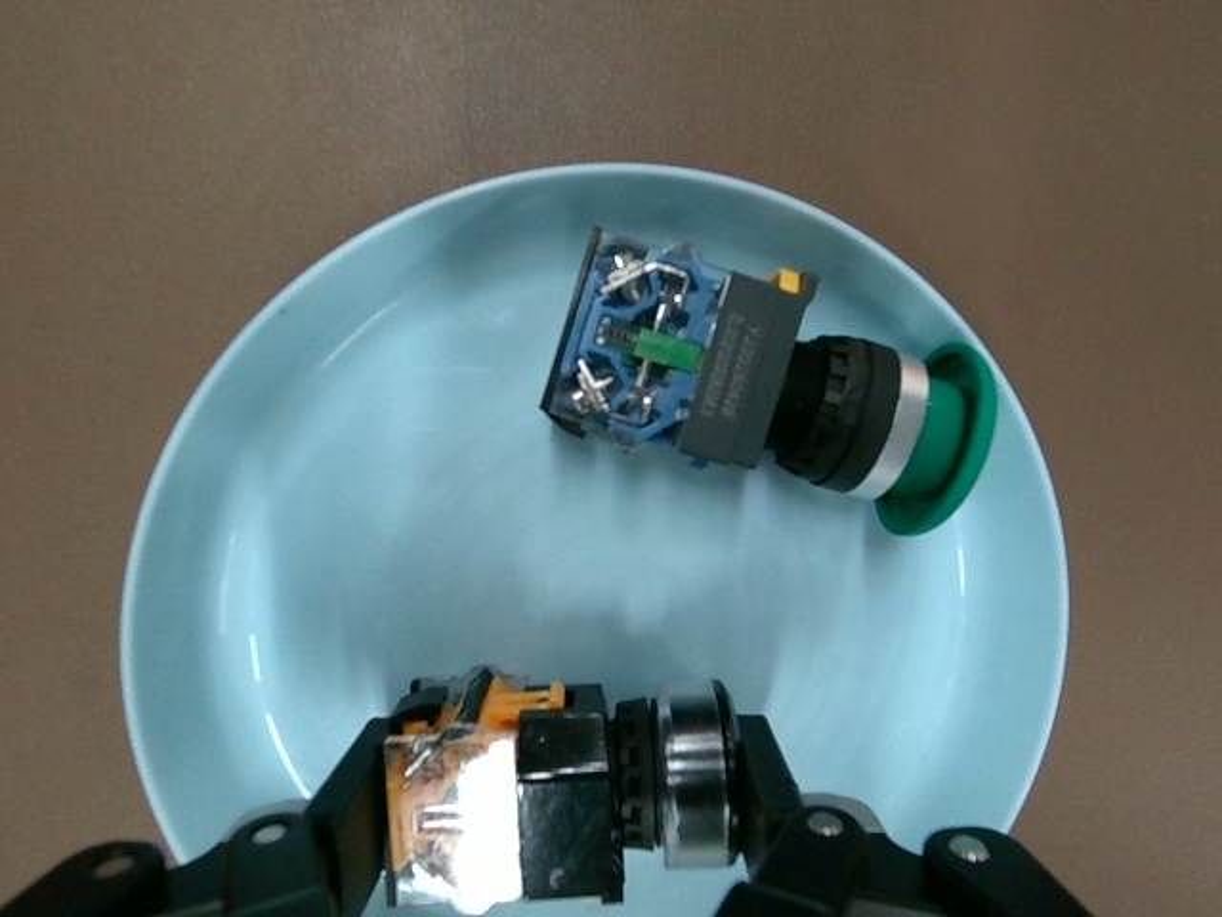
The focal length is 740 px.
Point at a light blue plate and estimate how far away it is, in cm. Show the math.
Position in the image: (371, 516)
Edges: (142, 514), (1054, 502)
Size in pixels = √((1054 − 142)² + (514 − 502)²) = 912 px
Actual size ≈ 17.2 cm
Depth = focal length × actual size ÷ size in pixels = 740 × 17.2 ÷ 912 = 14.0 cm
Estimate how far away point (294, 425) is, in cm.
14.4
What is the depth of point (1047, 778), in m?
0.18
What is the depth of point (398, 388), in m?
0.15
